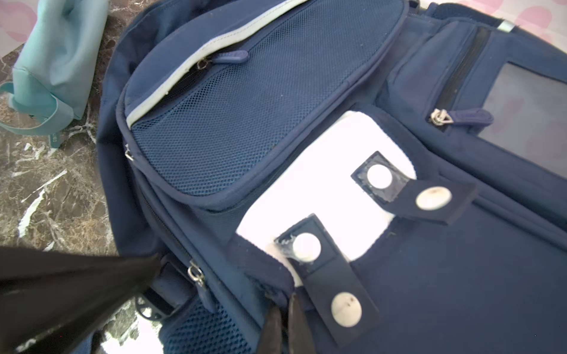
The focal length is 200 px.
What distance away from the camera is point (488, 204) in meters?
0.116

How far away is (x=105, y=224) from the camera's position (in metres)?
0.210

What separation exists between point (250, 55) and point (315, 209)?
0.125 metres

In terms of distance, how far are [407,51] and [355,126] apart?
90 millimetres

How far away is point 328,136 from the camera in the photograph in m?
0.127

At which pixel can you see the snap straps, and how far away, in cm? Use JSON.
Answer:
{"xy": [341, 292], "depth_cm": 9.5}

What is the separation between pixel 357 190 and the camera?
0.377ft

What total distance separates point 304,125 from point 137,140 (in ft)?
0.358

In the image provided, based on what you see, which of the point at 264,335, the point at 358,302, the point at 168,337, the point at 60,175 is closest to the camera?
the point at 264,335

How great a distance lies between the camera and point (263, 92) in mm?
140

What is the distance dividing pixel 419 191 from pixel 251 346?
4.46 inches

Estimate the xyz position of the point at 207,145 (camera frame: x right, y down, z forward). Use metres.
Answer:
(-0.047, -0.018, 0.123)

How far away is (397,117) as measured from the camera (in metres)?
0.134

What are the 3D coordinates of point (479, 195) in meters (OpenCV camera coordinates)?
(0.117, 0.010, 0.120)

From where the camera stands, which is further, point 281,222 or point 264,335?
point 281,222

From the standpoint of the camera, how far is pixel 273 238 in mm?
101

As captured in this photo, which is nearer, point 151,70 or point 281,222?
point 281,222

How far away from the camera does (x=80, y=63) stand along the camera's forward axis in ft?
0.801
